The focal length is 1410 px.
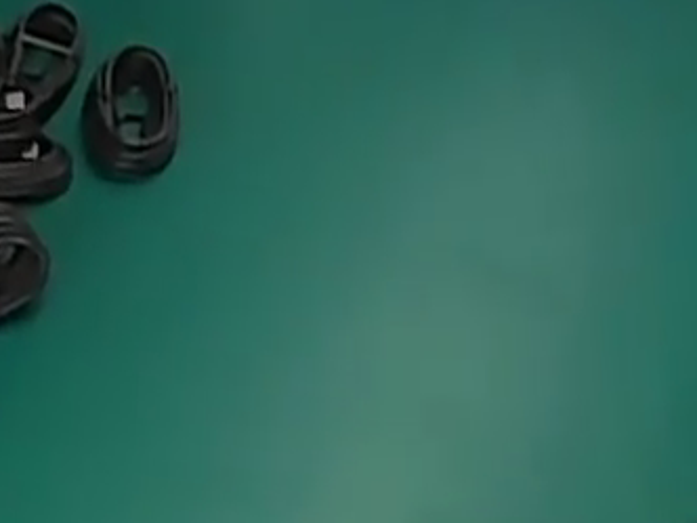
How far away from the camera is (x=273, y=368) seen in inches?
26.37

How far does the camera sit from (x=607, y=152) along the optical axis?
102.9cm

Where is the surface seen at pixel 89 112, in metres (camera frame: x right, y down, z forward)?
(-0.123, -0.070, 0.659)

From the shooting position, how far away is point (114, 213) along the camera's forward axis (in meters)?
0.659

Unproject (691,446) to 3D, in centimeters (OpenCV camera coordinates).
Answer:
(28.3, 15.5, 122.0)

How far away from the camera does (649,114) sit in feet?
3.355

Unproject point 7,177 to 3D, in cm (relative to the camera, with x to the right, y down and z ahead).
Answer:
(-15.5, -3.8, 62.9)

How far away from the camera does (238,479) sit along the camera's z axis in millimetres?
643

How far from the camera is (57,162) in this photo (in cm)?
63.6

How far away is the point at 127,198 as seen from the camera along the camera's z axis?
0.662 metres

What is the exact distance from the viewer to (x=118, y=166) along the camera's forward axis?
63.8 cm

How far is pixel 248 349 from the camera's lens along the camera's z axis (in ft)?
2.212
